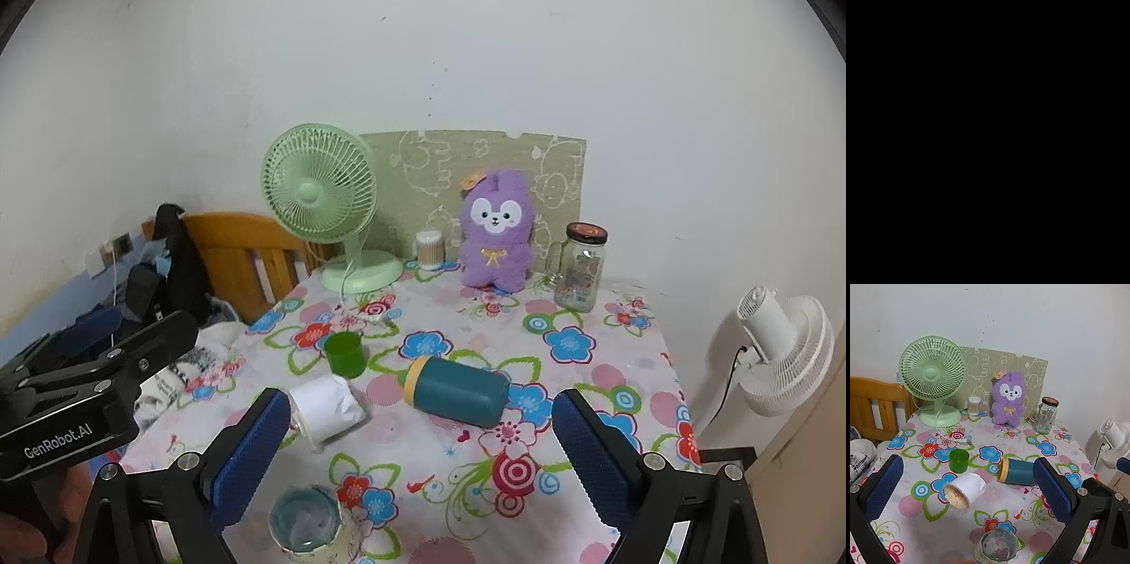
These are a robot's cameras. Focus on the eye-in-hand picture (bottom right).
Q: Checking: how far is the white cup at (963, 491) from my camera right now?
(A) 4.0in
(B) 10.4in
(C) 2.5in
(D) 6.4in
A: (B)
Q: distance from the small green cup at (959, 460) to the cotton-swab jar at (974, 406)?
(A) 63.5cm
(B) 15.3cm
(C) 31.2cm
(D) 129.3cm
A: (C)
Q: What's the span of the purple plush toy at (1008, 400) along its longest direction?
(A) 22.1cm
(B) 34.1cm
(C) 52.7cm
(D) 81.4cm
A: (A)
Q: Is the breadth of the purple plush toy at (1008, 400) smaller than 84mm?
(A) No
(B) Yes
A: (A)
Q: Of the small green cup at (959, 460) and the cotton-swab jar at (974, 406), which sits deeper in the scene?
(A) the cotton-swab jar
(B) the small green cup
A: (A)
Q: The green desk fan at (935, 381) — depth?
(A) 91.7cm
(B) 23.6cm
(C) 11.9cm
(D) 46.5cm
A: (D)
